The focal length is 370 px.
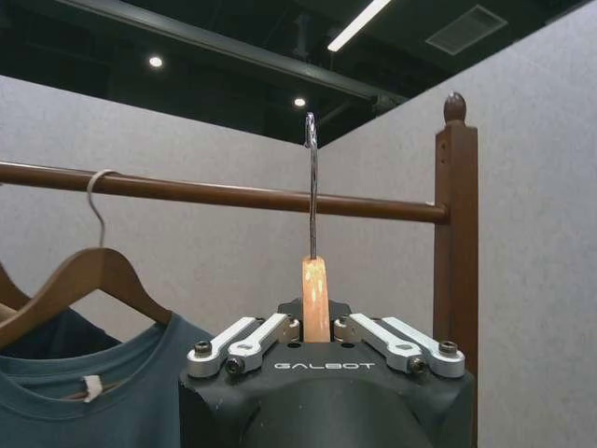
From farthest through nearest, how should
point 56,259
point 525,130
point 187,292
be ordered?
1. point 187,292
2. point 56,259
3. point 525,130

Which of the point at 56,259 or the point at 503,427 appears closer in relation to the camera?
the point at 503,427

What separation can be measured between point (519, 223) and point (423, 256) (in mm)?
411

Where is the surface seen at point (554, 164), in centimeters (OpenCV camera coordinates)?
(79.7, -18.9, 111.5)

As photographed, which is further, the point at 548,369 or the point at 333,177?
the point at 333,177

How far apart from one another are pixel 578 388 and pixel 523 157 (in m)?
0.703

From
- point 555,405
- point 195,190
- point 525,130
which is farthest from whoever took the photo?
point 525,130

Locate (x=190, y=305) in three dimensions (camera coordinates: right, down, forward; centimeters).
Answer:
(-64.8, 49.6, 227.7)

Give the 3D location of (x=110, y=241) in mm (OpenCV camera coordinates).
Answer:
(-1046, 86, 2068)

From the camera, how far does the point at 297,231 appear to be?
98.69 inches

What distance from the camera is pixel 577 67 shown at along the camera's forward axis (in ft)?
3.606

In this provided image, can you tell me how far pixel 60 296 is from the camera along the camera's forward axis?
12.87 inches

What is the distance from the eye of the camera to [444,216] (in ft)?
1.416

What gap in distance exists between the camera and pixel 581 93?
107.9 cm

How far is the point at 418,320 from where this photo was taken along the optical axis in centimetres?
146.3

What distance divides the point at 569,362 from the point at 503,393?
23.1 centimetres

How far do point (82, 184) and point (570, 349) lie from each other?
123.8 centimetres

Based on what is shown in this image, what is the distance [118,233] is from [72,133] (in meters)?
0.610

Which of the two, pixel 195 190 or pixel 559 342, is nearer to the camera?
pixel 195 190

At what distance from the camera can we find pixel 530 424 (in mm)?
1075

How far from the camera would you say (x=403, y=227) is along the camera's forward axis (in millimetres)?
1611

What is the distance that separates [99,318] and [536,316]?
6.736ft

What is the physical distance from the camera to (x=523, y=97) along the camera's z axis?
123.1 cm
